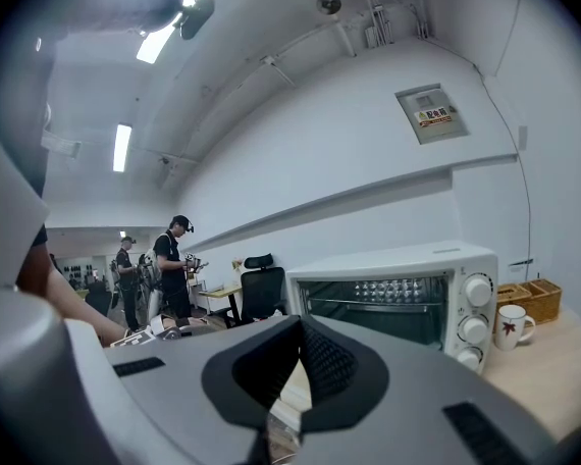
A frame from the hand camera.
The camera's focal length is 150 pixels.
Pixel [339, 141] is how far from the camera? -> Approximately 1.24 metres.
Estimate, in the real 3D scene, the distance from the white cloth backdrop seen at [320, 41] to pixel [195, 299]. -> I can't tell, because I don't see any white cloth backdrop.
What depth does the camera see the oven seen at [400, 283] at? -> 0.40 metres, roughly.
